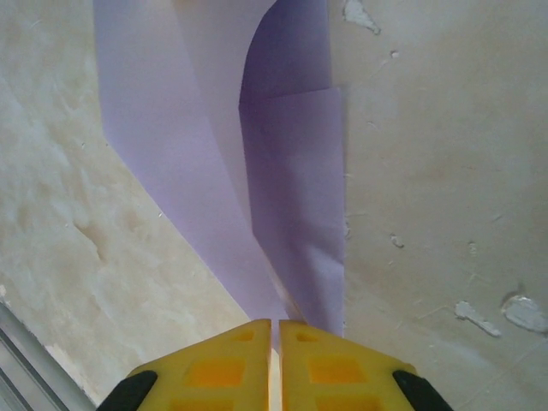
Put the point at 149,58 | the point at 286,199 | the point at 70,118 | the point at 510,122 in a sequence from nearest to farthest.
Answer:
the point at 510,122 → the point at 286,199 → the point at 149,58 → the point at 70,118

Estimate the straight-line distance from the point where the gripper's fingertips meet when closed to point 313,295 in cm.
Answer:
1.6

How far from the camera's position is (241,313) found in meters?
0.12

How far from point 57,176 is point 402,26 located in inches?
6.29

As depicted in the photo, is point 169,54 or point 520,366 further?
point 169,54

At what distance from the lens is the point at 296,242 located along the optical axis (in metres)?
0.10

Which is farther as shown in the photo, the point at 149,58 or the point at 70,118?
the point at 70,118

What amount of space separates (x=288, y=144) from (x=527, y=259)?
6.5 cm

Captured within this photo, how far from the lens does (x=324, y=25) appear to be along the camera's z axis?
0.294 feet

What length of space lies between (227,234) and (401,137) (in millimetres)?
62

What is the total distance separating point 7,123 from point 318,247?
0.18 metres

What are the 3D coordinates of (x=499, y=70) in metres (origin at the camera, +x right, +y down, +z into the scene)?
(0.049, -0.030, 0.072)

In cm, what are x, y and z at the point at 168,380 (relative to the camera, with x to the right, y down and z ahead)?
(-1.9, 3.1, 6.1)

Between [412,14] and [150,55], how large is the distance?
9.0cm

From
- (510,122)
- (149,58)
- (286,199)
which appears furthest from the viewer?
(149,58)

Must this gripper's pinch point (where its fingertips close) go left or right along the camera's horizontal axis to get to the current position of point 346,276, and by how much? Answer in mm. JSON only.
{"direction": "right", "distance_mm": 20}

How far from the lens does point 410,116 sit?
8.2 centimetres

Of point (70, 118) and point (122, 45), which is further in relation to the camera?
point (70, 118)

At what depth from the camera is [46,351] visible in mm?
187

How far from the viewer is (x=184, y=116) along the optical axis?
117mm

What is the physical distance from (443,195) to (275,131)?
0.162ft

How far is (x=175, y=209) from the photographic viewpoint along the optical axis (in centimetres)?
12.5

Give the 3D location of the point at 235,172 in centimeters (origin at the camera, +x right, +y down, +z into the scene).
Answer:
(-1.3, -1.2, 11.0)

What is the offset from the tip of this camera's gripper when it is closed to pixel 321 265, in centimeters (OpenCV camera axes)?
(1.3, -1.9, 0.5)

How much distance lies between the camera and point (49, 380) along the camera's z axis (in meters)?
0.19

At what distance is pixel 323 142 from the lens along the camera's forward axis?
0.308 feet

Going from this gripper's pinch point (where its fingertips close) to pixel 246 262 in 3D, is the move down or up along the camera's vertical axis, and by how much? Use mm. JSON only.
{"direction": "up", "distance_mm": 18}
